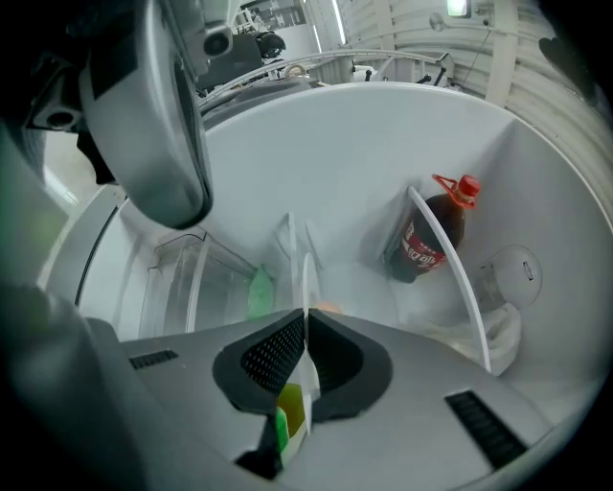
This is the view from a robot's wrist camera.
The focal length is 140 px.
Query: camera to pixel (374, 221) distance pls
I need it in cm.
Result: The depth is 26.5 cm.
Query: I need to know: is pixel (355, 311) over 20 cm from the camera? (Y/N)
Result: Y
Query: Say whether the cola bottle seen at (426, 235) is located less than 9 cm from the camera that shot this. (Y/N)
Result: N
